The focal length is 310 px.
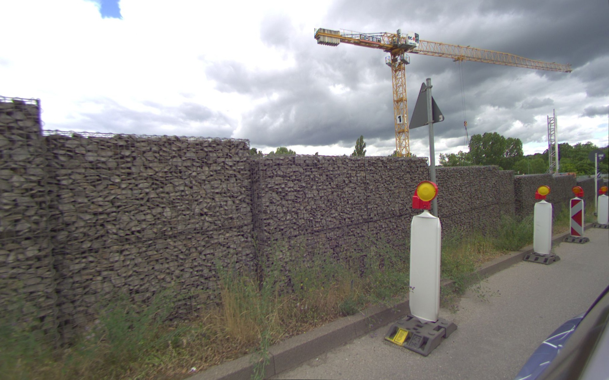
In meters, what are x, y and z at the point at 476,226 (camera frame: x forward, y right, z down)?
(7.24, 4.06, 0.88)

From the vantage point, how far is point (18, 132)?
7.74ft

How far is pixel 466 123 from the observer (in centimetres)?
5884

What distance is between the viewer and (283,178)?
13.1 ft

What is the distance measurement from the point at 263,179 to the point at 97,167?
1700mm

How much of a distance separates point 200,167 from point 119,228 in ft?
3.38

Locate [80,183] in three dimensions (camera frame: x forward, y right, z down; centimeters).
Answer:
(278, -194, -3)

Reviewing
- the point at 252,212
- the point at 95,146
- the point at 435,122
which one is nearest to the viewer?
the point at 95,146

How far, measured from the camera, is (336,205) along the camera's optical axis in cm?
462

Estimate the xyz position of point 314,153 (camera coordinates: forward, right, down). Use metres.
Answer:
(4.38, 0.20, -0.44)

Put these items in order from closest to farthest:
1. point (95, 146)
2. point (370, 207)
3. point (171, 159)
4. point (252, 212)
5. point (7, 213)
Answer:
point (7, 213)
point (95, 146)
point (171, 159)
point (252, 212)
point (370, 207)

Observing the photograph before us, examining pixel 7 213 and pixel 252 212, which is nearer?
pixel 7 213

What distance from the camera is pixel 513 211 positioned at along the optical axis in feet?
29.3

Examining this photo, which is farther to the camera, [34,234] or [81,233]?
[81,233]

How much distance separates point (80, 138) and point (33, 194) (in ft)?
1.97

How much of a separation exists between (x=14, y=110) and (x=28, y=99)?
0.14 m

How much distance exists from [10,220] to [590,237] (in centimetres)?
1221

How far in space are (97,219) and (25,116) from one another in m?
0.96

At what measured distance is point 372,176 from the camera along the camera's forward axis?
5180 millimetres

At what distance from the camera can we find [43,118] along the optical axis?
2.82 m

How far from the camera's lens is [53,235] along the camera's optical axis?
2.51 metres

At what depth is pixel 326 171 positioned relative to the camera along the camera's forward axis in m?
4.51

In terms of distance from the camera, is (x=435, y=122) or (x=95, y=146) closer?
(x=95, y=146)
